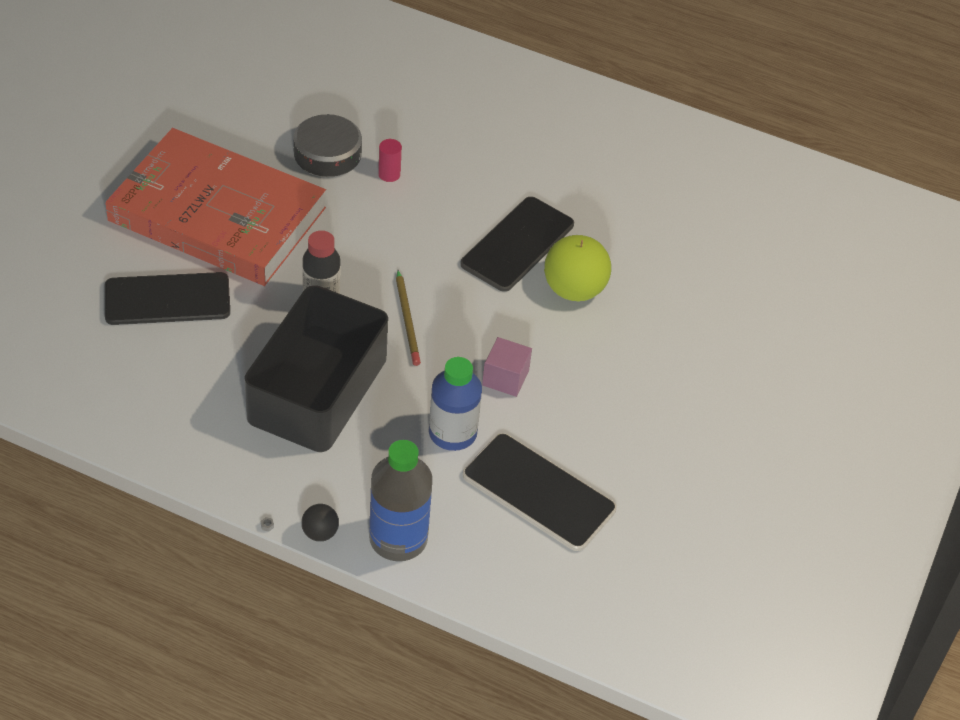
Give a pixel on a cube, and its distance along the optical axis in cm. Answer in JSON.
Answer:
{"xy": [507, 366], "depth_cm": 203.8}

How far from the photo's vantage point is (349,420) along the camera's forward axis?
2028mm

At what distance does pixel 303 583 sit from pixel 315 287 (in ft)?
2.333

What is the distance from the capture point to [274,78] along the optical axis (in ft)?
7.804

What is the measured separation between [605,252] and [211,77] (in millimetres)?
601

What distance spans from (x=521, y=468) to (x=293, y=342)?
1.001 feet

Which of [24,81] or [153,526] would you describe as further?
[153,526]

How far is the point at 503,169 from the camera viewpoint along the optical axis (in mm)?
2299

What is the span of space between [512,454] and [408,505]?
20.3 cm

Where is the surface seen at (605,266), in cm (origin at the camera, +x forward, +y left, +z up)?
(212.5, -14.6, 10.9)

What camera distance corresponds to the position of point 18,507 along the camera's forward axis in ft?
8.822

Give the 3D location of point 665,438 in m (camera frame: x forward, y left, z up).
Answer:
(2.042, -0.208, -0.088)

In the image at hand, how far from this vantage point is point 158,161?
7.290ft

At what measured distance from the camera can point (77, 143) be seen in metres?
2.278

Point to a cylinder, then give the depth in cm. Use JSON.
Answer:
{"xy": [389, 160], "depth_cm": 224.2}

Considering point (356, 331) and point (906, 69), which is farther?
point (906, 69)

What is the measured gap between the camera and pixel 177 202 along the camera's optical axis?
2180mm

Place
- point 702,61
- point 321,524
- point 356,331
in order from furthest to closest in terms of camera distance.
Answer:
point 702,61
point 356,331
point 321,524

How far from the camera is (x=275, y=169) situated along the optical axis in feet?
7.306
